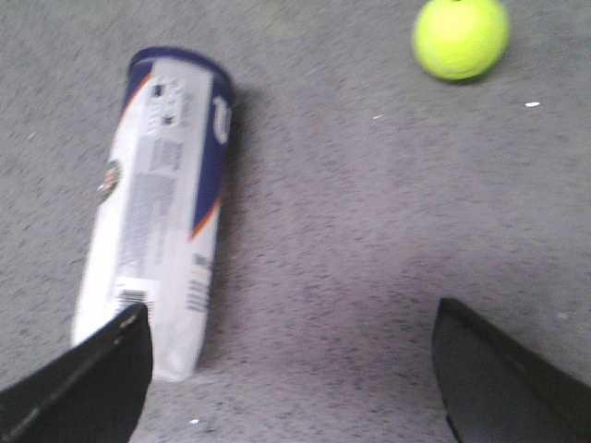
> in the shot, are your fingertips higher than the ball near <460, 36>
no
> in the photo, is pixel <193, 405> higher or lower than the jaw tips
lower
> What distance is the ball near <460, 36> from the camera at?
33.7 cm
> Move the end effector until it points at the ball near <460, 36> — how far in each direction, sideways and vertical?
right: 11.8 cm / up: 7.3 cm
